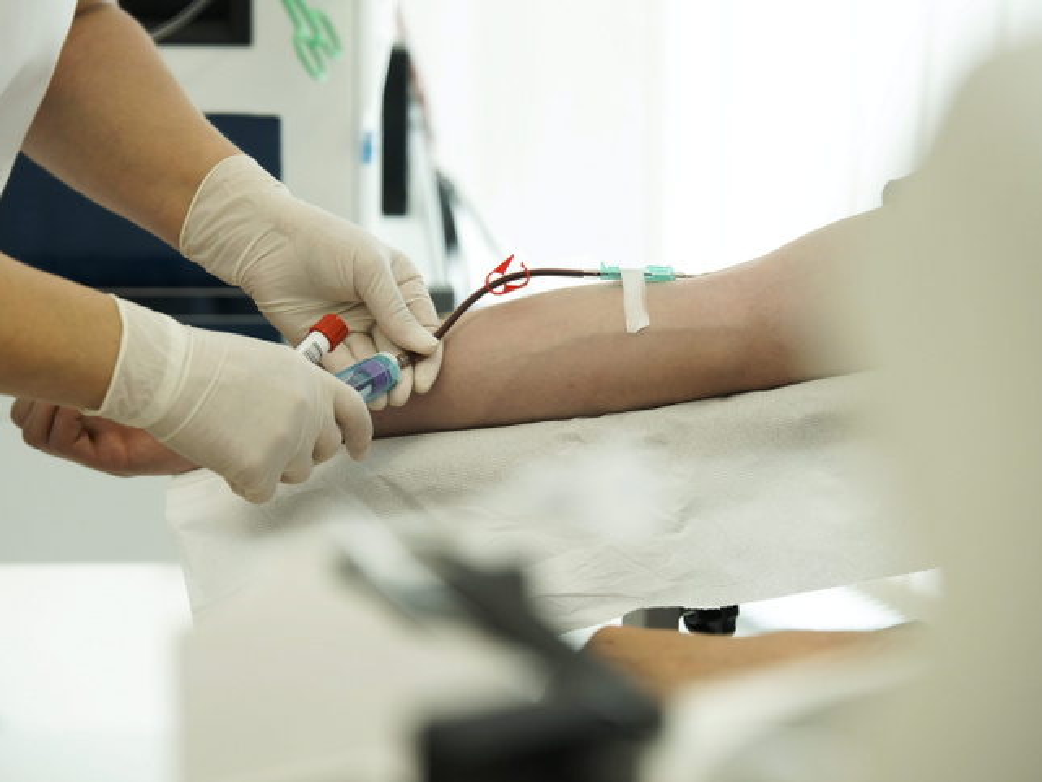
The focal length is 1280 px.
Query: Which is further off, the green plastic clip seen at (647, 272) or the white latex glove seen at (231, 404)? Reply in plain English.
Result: The green plastic clip lies farther out.
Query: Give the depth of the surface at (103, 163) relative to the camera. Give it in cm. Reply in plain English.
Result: That's 81.8 cm.
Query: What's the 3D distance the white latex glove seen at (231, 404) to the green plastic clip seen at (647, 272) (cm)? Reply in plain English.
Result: roughly 26.8 cm
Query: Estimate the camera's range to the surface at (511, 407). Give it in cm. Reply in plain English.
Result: Close to 76.4 cm.
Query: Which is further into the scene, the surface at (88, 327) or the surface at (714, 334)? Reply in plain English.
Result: The more distant is the surface at (714, 334).
